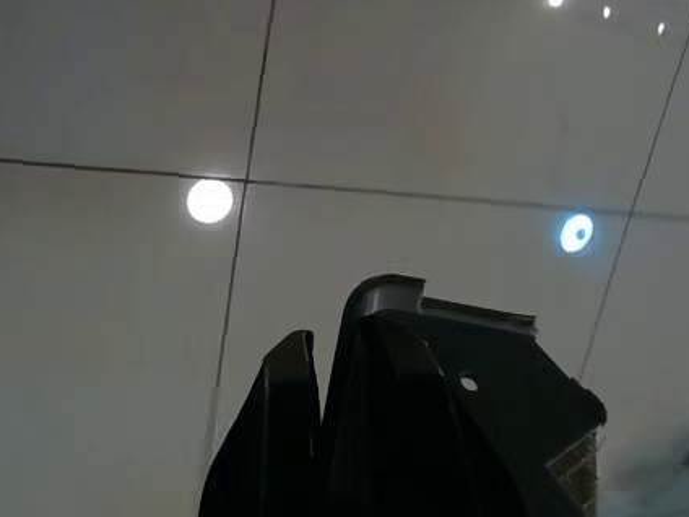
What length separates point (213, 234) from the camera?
0.670 meters

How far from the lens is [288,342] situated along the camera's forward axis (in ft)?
0.325

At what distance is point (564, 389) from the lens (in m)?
0.126

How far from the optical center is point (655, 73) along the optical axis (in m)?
0.913

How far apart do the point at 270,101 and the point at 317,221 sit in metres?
0.144

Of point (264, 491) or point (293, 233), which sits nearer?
point (264, 491)

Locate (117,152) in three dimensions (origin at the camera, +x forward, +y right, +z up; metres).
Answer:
(0.600, -0.214, 0.101)

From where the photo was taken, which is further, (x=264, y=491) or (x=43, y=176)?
(x=43, y=176)

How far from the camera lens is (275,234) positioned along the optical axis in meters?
0.705

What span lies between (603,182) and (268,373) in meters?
0.919

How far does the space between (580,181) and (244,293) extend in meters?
0.490

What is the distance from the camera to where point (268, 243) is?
0.704 metres

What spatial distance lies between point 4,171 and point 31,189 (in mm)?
28

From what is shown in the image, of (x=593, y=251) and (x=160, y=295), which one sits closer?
(x=160, y=295)

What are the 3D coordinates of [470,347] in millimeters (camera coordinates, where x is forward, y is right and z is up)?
(126, 23, -16)

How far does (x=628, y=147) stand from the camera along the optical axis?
0.928 m

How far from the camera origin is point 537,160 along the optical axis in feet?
2.836

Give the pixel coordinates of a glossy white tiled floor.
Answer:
[90, 356]
